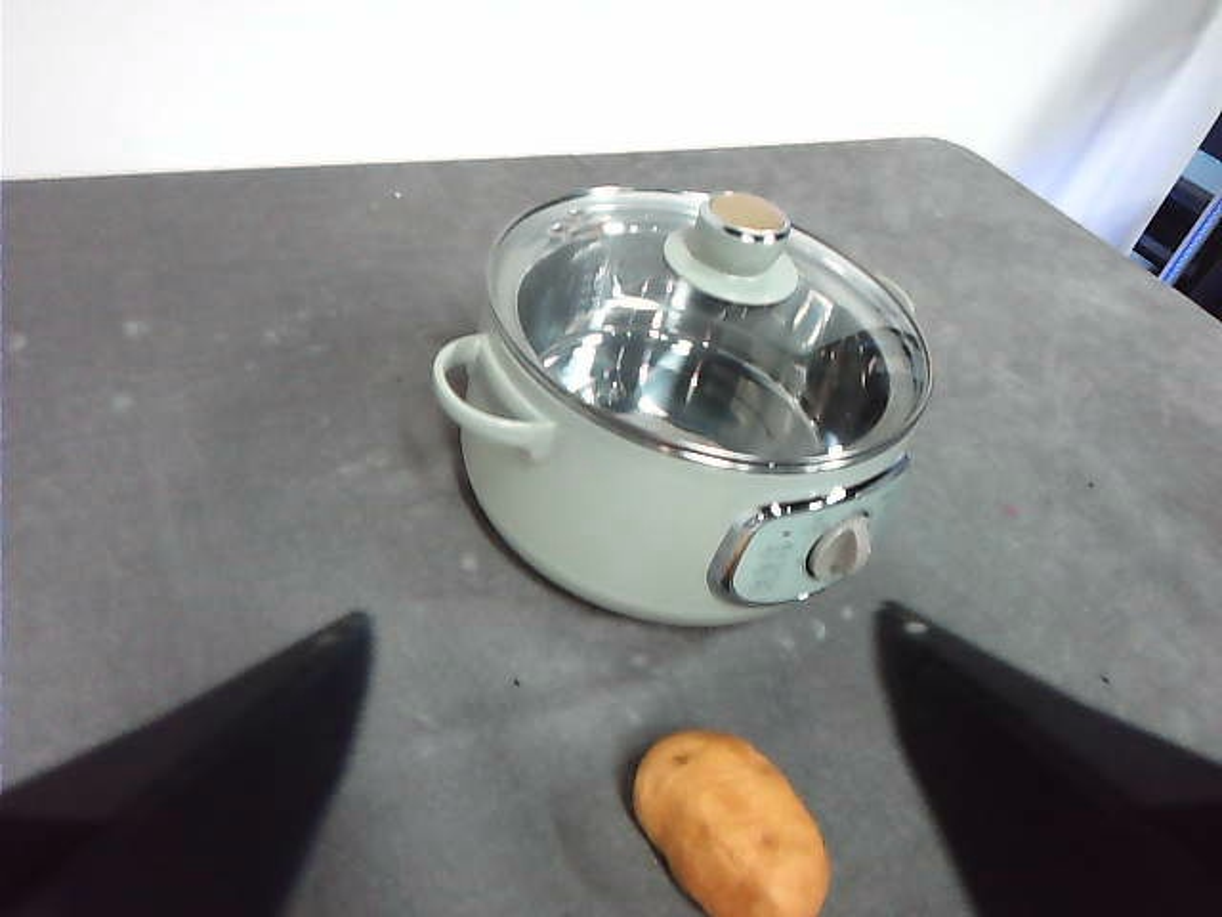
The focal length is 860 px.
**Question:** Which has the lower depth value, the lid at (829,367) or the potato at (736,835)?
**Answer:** potato

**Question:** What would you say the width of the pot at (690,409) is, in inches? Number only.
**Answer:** 8.5

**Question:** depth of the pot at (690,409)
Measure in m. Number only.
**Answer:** 0.569

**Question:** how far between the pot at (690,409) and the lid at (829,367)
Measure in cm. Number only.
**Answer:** 9.4

